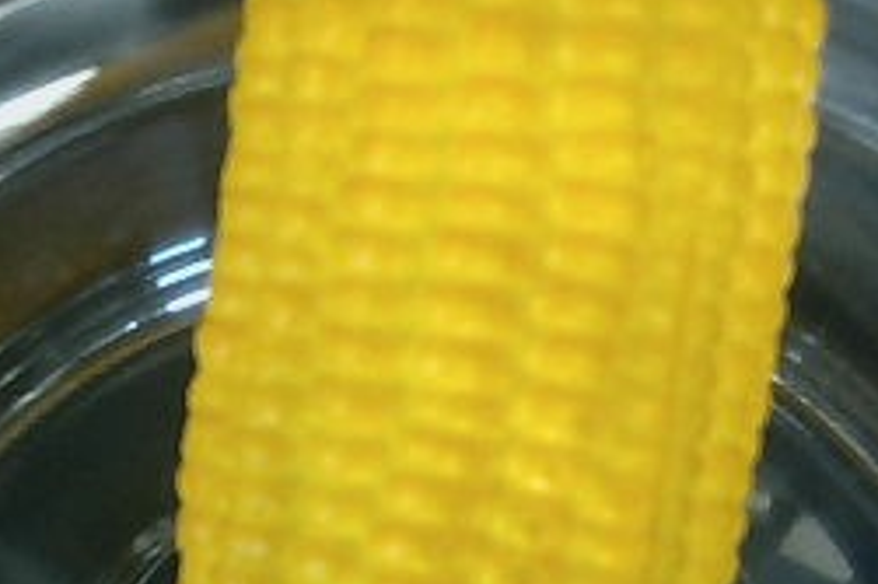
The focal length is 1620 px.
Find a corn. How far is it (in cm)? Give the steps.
Pixel: (529, 50)
Endpoints: (190, 417), (748, 496)
Span in pixels = √((748 - 190)² + (496 - 417)²) = 564 px
Real span ≈ 4.8 cm
Distance = focal length · real span / span in pixels = 1620 · 4.8 / 564 = 13.8 cm
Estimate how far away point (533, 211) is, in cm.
12.9
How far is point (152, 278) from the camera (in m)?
0.237
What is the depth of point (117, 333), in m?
0.244
